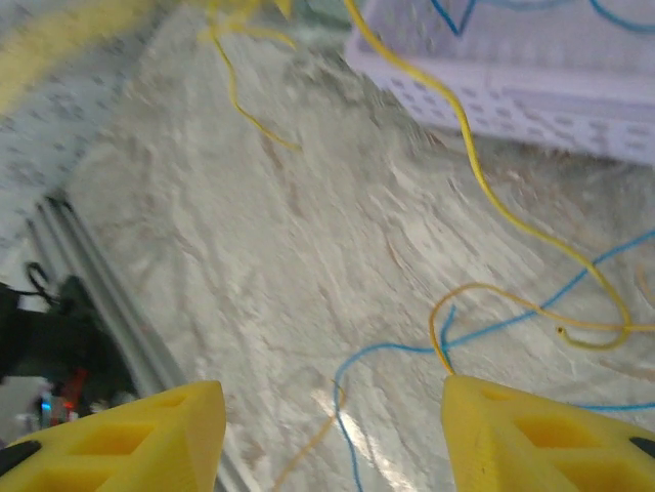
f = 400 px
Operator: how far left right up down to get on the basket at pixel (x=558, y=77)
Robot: right by 8.8 cm, up by 6.6 cm
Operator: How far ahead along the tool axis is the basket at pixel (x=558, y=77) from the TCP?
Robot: about 9.6 cm
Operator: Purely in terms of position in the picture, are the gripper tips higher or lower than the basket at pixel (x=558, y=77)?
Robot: lower
